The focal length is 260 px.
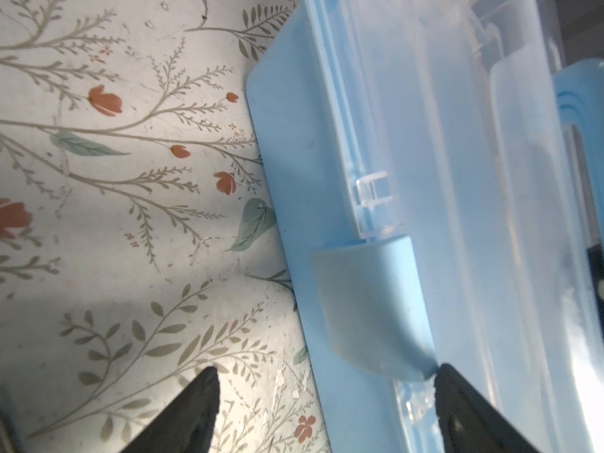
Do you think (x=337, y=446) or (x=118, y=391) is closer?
(x=118, y=391)

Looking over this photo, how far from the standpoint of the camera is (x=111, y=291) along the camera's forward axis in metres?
0.112

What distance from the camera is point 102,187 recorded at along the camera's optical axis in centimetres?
11.5

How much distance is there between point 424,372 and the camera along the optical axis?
3.43 inches

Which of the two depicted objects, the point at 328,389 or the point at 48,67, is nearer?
the point at 48,67

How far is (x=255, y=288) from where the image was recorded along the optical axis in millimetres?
147

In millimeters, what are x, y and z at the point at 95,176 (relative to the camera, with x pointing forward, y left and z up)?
(114, 81, 19)

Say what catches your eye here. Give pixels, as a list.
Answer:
- latch [366, 311]

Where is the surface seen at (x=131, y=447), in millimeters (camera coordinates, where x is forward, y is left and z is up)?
(65, 39, -48)

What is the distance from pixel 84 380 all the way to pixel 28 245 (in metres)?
0.049

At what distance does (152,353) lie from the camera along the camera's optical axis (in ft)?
0.383

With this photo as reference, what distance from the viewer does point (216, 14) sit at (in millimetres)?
156

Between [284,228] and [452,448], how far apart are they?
11.3 cm

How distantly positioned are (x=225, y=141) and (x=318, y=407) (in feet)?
0.507

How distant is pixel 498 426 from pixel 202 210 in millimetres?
135

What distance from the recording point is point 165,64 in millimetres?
136

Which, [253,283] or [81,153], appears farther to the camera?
[253,283]

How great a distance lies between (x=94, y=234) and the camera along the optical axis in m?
0.111
